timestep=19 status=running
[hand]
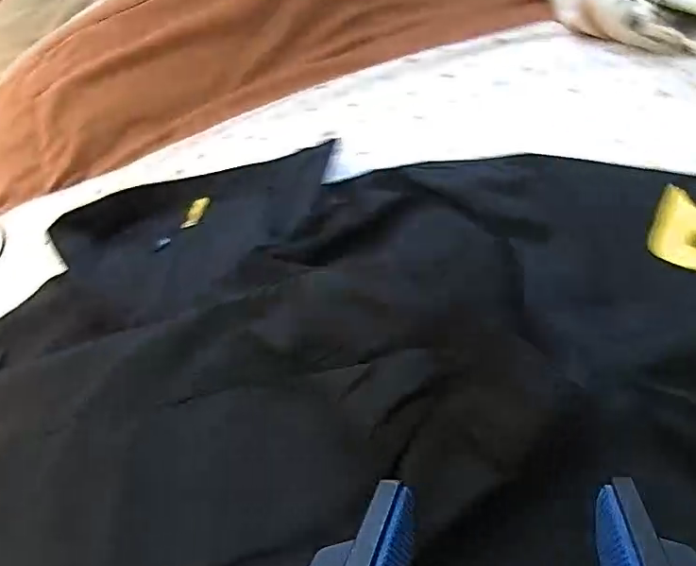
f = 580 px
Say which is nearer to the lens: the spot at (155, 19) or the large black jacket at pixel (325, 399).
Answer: The large black jacket at pixel (325, 399)
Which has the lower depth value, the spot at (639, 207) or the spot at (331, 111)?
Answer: The spot at (639, 207)
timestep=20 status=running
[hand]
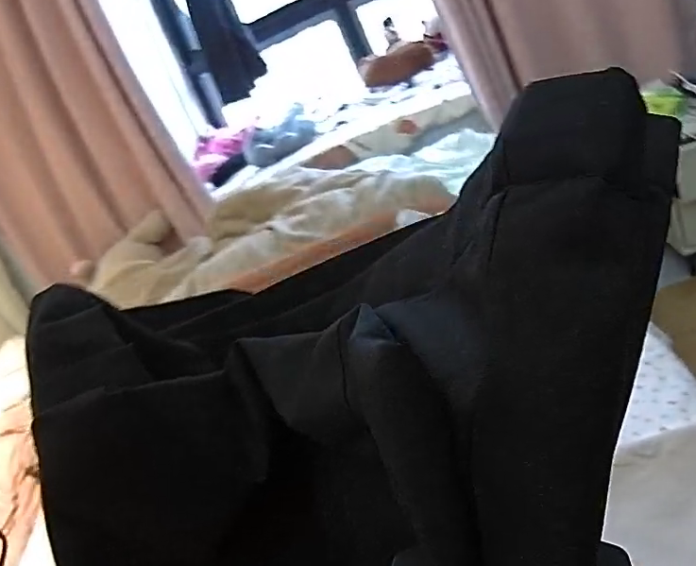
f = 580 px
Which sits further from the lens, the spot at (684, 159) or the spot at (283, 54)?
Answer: The spot at (283, 54)
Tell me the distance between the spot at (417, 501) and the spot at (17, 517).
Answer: 1435 millimeters
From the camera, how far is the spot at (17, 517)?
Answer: 1153 millimeters
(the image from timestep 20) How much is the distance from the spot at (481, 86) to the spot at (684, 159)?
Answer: 647 millimeters
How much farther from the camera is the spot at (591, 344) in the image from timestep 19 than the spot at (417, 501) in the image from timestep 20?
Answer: 150 millimeters
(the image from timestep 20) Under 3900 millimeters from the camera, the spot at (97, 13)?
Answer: Yes
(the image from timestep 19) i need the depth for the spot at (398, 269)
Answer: 332 millimeters
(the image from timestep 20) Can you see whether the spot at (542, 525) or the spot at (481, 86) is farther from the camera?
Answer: The spot at (481, 86)
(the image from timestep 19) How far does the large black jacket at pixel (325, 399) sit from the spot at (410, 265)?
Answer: 100 millimeters
